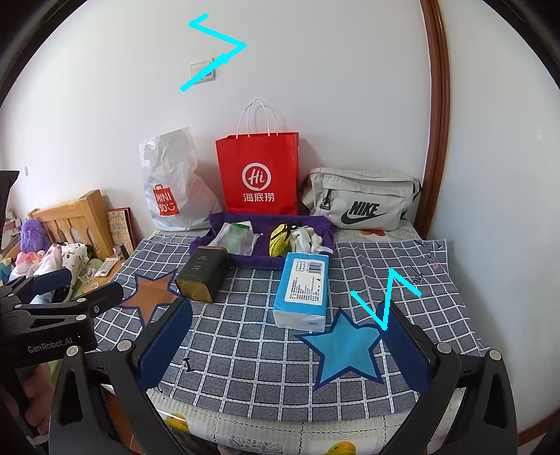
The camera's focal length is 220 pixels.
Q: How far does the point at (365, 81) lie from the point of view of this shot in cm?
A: 52.3
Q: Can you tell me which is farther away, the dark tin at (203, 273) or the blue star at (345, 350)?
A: dark tin
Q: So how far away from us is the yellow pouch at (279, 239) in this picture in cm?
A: 48.9
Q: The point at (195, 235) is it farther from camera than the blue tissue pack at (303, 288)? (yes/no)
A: Yes
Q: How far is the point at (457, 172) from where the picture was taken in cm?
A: 50.4
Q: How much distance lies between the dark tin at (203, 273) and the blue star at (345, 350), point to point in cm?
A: 30.3
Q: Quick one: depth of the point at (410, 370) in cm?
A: 6.7
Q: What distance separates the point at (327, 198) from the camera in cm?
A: 62.2
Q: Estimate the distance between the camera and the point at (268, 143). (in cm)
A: 54.9
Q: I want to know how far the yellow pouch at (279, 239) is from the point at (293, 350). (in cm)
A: 24.6
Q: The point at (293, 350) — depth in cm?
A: 32.8
